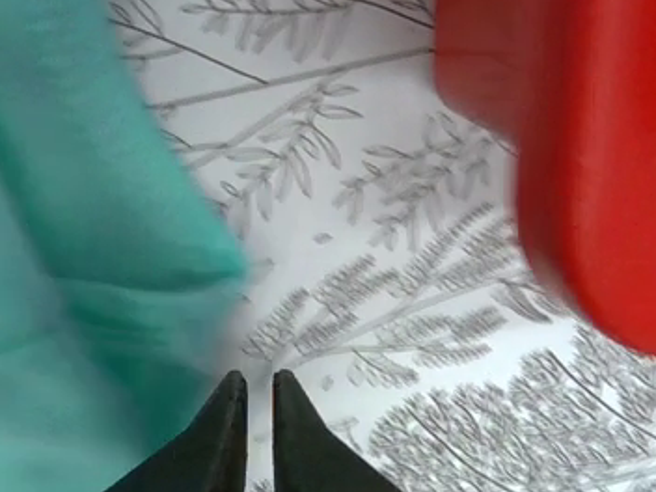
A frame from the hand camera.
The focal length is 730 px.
<question>Check whether the spot at pixel (528, 207) lies at a greater depth than the spot at pixel (299, 185).</question>
<answer>no</answer>
<question>what depth is the spot at pixel (287, 293) at</question>
<answer>15.5cm</answer>
<question>Between the spot at pixel (299, 185) and the spot at pixel (287, 293), how far is it?</question>
<answer>2.3cm</answer>
<question>How far apart are the spot at pixel (464, 207) and the spot at pixel (528, 207) in real space, point to point?</question>
<answer>8.0cm</answer>
<question>Give an estimate of the distance between the spot at pixel (71, 323) and the spot at pixel (420, 95).</question>
<answer>8.4cm</answer>
